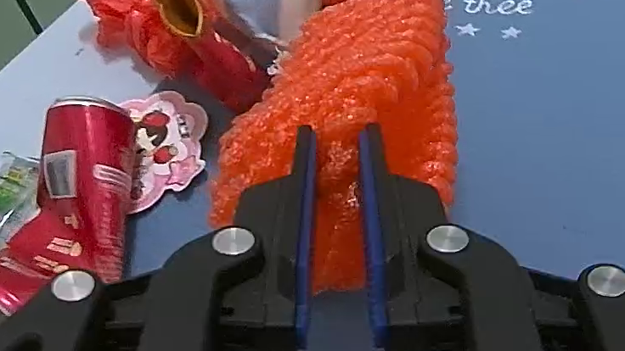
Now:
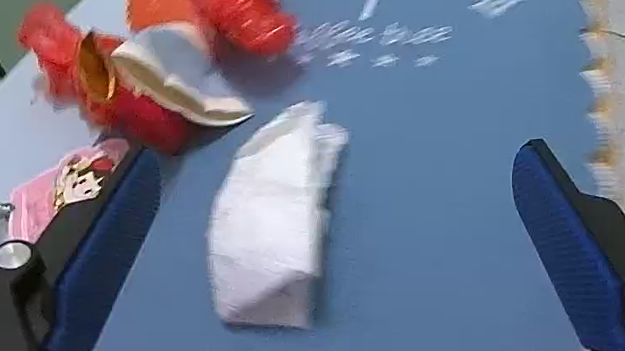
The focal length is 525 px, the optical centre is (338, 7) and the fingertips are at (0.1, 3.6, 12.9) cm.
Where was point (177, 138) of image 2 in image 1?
[252, 91]
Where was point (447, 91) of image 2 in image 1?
[533, 65]
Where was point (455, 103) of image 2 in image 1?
[543, 77]
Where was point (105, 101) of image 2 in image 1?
[192, 39]
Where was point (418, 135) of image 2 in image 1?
[506, 107]
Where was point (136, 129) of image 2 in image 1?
[206, 79]
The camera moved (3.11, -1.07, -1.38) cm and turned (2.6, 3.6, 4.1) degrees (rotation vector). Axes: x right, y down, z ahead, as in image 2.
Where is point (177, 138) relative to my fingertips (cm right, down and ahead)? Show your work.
In image 1: (252, 91)
Lens distortion: too large to triangulate
Depth by eye ~ 30.4 cm
Right of the camera ~ -9.9 cm
Down from the camera ~ 8.0 cm
Offset = (right, down, depth) - fingertips = (-9.9, 8.0, 30.4) - (0.1, 3.6, 12.9) = (-10.0, 4.4, 17.5) cm
Between the fingers? no
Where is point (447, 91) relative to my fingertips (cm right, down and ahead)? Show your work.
In image 1: (533, 65)
Lens distortion: too large to triangulate
Depth by eye ~ 29.4 cm
Right of the camera ~ 6.3 cm
Down from the camera ~ 4.8 cm
Offset = (right, down, depth) - fingertips = (6.3, 4.8, 29.4) - (0.1, 3.6, 12.9) = (6.2, 1.2, 16.5) cm
Between the fingers? no
